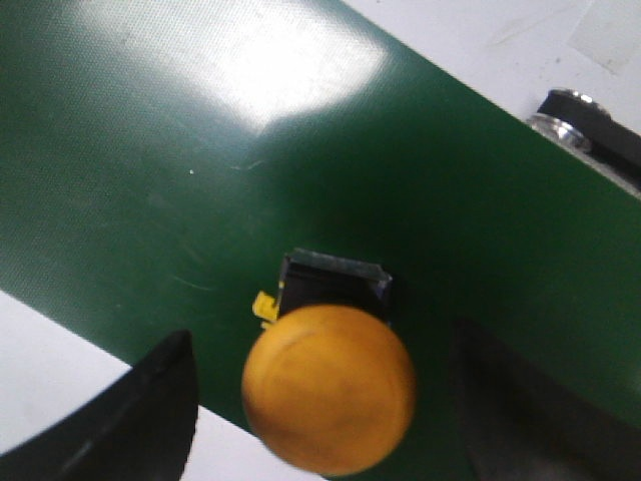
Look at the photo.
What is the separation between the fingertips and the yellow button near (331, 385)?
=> I'd put it at 0.8 cm.
